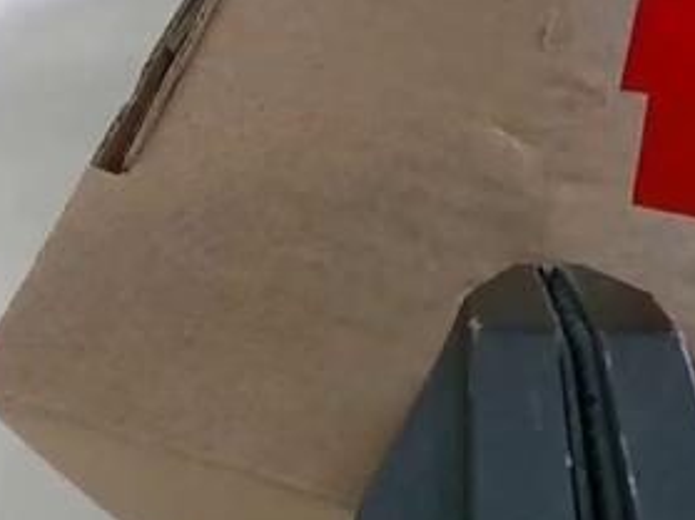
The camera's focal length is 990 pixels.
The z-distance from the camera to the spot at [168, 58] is 12.0 cm.
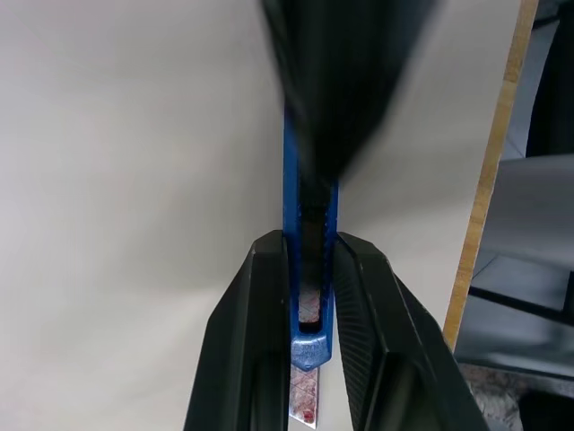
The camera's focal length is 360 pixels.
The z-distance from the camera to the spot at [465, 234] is 10.5 cm.
